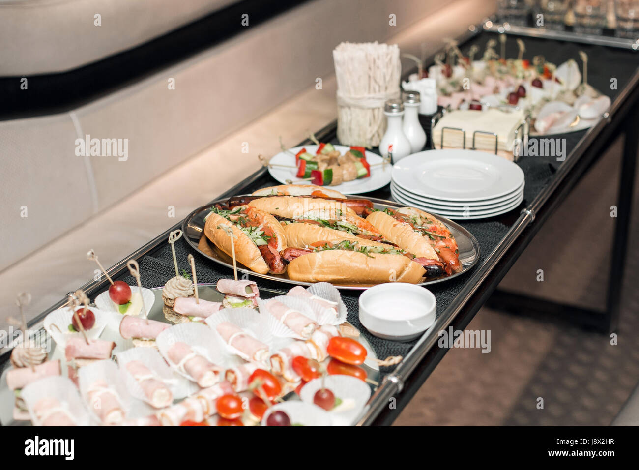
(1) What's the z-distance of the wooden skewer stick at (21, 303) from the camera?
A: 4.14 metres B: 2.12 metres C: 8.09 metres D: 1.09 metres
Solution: D: 1.09 metres
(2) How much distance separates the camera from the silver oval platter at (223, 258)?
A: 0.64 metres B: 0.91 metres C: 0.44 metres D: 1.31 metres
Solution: D: 1.31 metres
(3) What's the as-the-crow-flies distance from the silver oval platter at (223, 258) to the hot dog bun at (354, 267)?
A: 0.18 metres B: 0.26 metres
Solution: A: 0.18 metres
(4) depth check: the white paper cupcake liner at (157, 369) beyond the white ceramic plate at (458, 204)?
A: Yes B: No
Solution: B: No
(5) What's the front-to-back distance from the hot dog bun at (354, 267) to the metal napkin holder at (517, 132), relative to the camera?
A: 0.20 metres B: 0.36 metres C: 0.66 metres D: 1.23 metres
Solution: B: 0.36 metres
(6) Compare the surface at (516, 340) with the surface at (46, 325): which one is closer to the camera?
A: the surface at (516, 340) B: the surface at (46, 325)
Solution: B: the surface at (46, 325)
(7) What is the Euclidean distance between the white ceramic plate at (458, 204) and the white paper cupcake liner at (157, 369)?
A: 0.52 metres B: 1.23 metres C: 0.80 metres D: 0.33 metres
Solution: A: 0.52 metres
